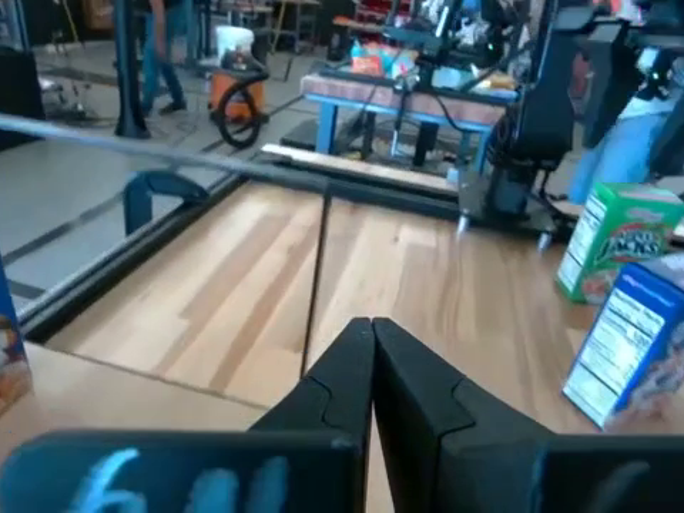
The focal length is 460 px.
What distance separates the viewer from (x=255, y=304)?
414 millimetres

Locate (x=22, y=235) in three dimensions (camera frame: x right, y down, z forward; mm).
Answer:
(-1459, -94, 2062)

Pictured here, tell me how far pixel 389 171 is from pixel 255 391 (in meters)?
0.513

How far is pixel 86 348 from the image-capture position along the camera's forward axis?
33.6 centimetres

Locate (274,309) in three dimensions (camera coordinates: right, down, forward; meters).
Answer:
(-0.060, 0.048, 0.409)

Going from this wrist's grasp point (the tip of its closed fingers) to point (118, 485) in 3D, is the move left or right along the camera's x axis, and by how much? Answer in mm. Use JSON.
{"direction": "left", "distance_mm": 26}

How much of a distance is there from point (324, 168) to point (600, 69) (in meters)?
0.426

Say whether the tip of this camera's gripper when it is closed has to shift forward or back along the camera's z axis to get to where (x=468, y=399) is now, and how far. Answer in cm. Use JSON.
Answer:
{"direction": "back", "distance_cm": 4.2}

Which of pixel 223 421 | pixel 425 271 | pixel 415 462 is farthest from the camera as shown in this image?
pixel 425 271

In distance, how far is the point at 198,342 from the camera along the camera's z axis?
35.9 centimetres

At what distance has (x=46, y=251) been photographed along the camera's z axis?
78.09 inches

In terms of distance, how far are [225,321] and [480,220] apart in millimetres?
375

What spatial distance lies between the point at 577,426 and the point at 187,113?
13.460 feet

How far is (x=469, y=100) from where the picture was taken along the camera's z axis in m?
1.604

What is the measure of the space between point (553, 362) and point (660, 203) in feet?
0.625

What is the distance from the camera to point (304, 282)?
1.499 feet

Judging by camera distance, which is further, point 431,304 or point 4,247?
point 4,247

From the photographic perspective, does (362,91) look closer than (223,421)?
No

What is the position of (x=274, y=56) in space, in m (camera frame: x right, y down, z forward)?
(-0.688, -2.026, 4.669)

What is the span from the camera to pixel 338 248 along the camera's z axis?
52.7 cm

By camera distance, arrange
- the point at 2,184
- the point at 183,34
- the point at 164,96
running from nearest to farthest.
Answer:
the point at 2,184 < the point at 164,96 < the point at 183,34

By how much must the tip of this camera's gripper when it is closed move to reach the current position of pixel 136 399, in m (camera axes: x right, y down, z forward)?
(-0.120, 0.057, 0.136)

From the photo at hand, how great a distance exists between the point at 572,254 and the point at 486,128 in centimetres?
123.1

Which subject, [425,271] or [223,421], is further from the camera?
[425,271]

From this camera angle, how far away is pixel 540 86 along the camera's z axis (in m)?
0.534

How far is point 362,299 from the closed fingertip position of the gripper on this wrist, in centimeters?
33.3

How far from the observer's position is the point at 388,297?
45.3 centimetres
